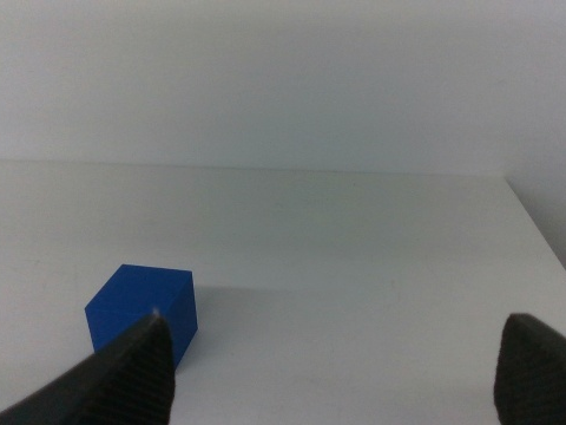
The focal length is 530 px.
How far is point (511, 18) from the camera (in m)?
0.563
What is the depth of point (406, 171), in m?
0.650
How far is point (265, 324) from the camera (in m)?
0.395
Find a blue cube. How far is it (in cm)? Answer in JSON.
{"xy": [144, 289], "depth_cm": 34.7}
